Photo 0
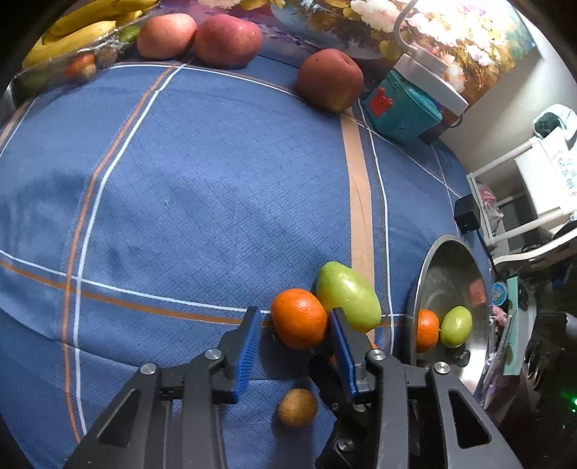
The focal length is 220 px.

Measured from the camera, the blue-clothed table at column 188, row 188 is 130 millimeters away.
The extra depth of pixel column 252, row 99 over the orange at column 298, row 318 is 61 millimeters.
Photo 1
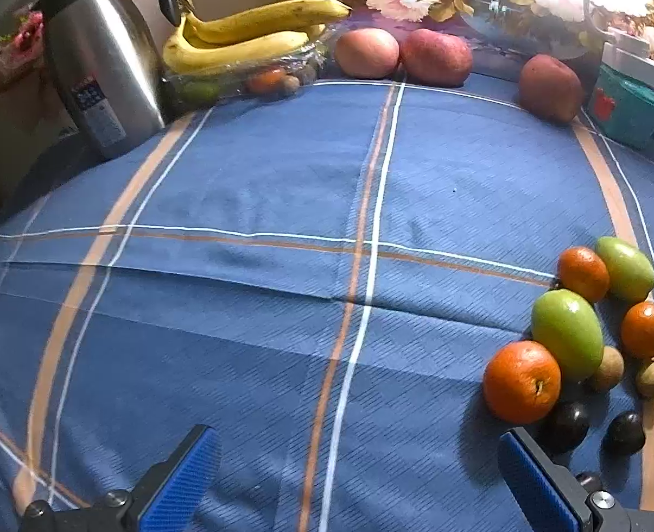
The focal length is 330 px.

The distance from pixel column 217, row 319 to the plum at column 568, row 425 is 198 millimeters.
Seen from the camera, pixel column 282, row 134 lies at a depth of 285 millimeters.
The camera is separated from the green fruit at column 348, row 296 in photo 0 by 127 millimeters.
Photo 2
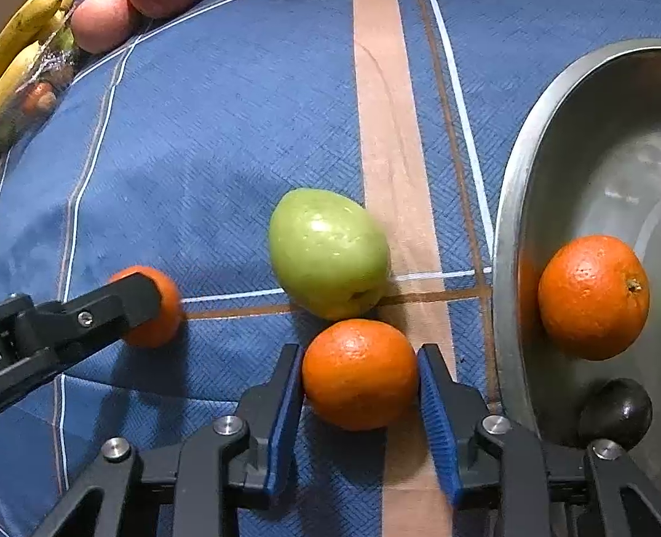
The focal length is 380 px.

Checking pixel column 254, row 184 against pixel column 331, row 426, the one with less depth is pixel column 331, row 426.
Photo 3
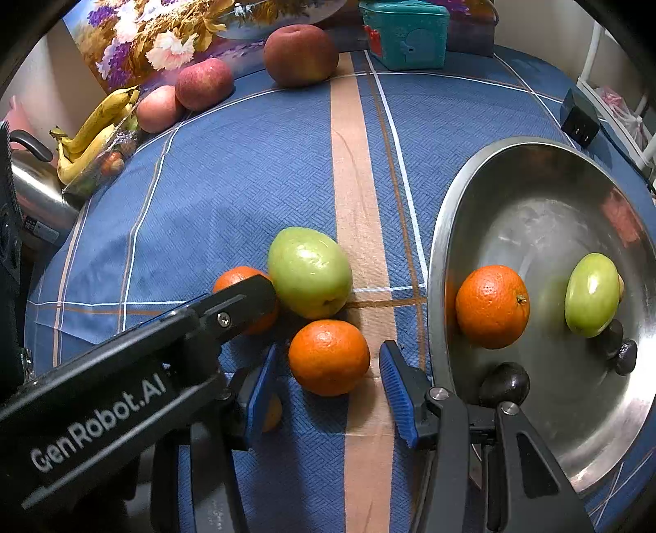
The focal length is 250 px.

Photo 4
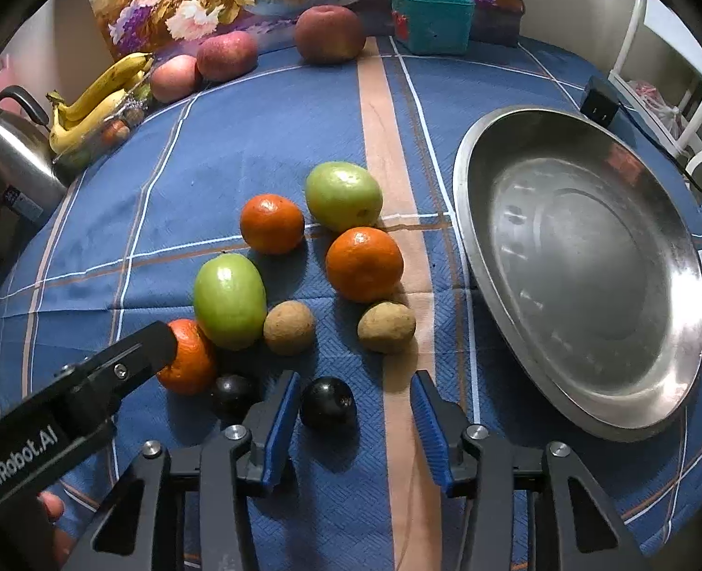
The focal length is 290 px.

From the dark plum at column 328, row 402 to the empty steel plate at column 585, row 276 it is 171 millimeters.
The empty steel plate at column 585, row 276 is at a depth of 140 millimeters.
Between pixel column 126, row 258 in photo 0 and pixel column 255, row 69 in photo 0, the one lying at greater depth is pixel column 255, row 69 in photo 0.
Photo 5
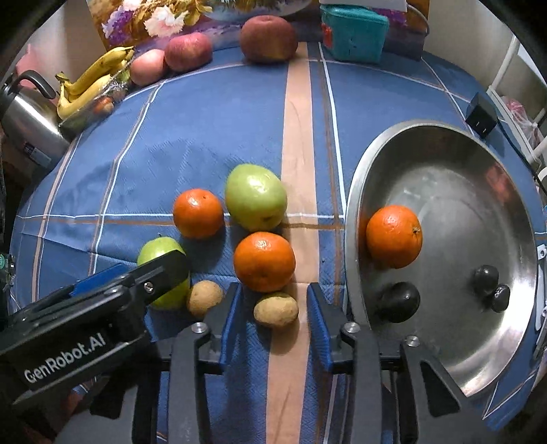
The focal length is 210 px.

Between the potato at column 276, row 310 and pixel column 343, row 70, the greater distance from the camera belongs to pixel column 343, row 70.
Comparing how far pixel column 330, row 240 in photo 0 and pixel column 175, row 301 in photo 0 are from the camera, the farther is pixel column 330, row 240 in photo 0.
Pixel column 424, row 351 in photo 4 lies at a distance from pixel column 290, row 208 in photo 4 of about 100 millimeters.
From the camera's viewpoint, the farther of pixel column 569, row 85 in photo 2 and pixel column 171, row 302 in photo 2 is pixel column 171, row 302 in photo 2.
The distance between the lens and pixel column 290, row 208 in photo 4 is 147 millimeters.
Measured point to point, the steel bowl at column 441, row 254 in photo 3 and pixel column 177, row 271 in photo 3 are 173 millimeters apart.
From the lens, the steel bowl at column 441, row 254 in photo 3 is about 99 millimeters away.
